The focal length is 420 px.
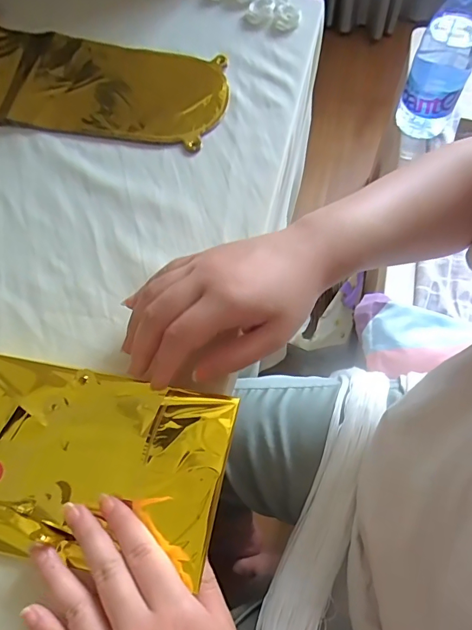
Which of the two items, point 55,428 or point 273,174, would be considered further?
point 273,174

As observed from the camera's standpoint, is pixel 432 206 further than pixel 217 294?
Yes

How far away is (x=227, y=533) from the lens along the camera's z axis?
2.783 feet

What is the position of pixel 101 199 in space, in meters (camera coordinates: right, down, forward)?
(-0.114, -0.096, 0.383)

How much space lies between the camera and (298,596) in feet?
1.359

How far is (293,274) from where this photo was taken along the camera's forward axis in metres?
0.287

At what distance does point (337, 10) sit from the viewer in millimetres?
1632

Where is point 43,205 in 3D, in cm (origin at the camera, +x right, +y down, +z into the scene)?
(-16.2, -9.0, 38.1)

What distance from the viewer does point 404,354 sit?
605mm

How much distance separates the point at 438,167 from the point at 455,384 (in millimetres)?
175

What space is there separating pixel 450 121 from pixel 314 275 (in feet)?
2.492

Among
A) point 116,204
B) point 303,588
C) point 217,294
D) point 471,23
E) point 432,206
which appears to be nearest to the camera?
point 217,294

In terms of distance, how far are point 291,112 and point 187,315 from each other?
0.275 m

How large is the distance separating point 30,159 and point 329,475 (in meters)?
0.431

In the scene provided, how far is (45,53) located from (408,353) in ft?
1.853

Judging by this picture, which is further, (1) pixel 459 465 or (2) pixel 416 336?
(2) pixel 416 336

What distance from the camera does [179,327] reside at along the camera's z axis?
26.0 centimetres

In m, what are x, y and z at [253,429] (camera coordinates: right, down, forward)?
(0.022, 0.137, 0.487)

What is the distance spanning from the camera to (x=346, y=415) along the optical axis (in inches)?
18.61

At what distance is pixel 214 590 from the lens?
24.1 centimetres

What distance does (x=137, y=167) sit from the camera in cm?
39.6

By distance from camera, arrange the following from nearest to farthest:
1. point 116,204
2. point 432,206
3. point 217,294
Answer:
point 217,294 → point 432,206 → point 116,204

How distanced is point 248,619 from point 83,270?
42.1cm
